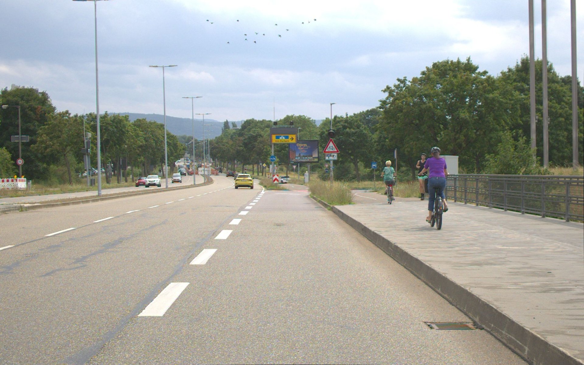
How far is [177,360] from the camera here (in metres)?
8.48

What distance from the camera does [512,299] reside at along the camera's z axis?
10.6 m

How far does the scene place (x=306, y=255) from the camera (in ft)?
59.7

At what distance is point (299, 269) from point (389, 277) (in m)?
1.70

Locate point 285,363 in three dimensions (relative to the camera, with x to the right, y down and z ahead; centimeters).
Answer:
(-4, 147, 836)

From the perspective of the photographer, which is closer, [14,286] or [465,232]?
[14,286]

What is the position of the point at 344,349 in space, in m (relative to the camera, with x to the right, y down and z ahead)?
(0.47, 1.47, 9.04)

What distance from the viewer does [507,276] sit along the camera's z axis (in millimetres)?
12750

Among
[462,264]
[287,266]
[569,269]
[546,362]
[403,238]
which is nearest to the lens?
[546,362]

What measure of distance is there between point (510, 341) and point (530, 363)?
886 mm

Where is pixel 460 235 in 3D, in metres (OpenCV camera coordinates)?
(3.24, 1.07, 19.87)

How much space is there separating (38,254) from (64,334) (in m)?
8.54

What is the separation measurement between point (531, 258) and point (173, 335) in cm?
700

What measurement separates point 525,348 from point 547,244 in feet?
29.8

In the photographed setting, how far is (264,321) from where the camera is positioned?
10.6 metres

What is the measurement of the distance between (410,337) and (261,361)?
1960 millimetres

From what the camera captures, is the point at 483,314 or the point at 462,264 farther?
the point at 462,264

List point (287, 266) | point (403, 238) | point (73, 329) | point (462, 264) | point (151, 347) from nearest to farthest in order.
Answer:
1. point (151, 347)
2. point (73, 329)
3. point (462, 264)
4. point (287, 266)
5. point (403, 238)

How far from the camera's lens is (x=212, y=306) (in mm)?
11611

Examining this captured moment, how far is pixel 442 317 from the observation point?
1094 centimetres

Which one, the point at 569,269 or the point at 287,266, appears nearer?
the point at 569,269

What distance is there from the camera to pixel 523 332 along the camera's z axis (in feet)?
29.0

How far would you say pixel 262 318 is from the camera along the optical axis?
10757 mm
